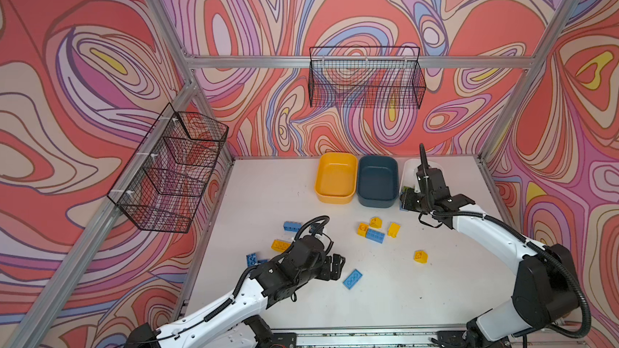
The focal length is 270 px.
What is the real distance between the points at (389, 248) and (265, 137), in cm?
72.6
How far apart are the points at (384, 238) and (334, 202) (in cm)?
25.0
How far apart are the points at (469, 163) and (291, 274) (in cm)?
99.5
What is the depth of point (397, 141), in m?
1.238
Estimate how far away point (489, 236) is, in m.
0.534
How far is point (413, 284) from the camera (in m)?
0.865
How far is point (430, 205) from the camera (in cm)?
65.8
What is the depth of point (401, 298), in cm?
83.8
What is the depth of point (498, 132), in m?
1.167
